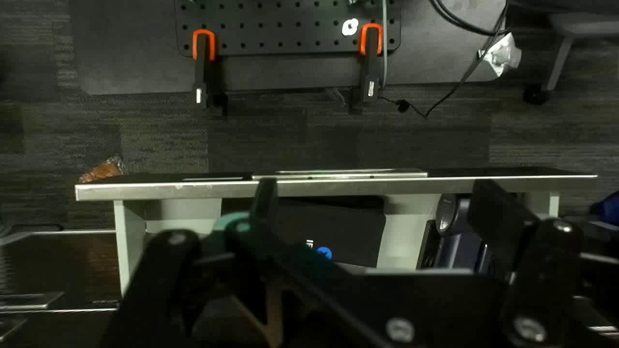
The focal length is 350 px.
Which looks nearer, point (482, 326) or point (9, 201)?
point (482, 326)

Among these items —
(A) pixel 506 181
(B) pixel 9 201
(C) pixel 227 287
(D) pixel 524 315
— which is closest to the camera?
(D) pixel 524 315

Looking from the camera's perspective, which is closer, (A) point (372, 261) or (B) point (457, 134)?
(A) point (372, 261)

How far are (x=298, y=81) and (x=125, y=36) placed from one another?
0.247m

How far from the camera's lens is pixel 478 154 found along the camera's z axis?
1.243 m

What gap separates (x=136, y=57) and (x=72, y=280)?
0.470 metres

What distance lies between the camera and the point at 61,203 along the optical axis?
4.001ft

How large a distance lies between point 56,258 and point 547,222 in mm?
972

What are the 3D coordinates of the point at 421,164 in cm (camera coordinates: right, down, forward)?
(38.7, -4.1, 124.6)

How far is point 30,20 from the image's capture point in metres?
1.142

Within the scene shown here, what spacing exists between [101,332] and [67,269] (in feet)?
1.027

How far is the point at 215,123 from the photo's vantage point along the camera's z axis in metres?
1.224

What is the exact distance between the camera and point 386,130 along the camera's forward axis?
4.058 ft

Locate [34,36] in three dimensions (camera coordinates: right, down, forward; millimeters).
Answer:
(-896, -452, 1149)

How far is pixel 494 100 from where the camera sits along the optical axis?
122.1 centimetres

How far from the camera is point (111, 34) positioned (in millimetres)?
494

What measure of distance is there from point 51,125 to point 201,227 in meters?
1.053

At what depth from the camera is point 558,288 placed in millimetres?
81

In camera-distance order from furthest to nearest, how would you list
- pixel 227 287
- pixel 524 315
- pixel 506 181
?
pixel 506 181
pixel 227 287
pixel 524 315

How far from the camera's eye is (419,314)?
7.3 centimetres

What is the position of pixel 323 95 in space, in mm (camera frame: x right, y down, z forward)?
(41, -276, 1226)

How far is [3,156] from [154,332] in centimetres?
149.8

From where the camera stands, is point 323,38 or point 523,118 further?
point 523,118
